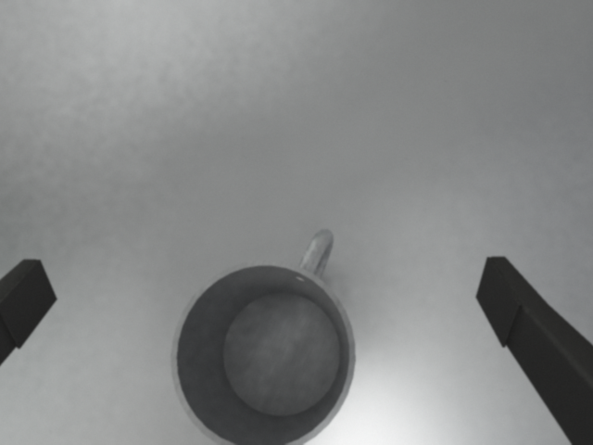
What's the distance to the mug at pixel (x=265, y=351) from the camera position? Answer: 299 mm
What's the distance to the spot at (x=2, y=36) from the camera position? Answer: 410 mm
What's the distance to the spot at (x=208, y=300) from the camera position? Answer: 228 mm
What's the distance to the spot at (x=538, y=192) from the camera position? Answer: 329 mm
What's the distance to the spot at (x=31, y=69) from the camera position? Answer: 396 mm
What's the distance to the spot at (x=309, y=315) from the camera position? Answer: 305 mm
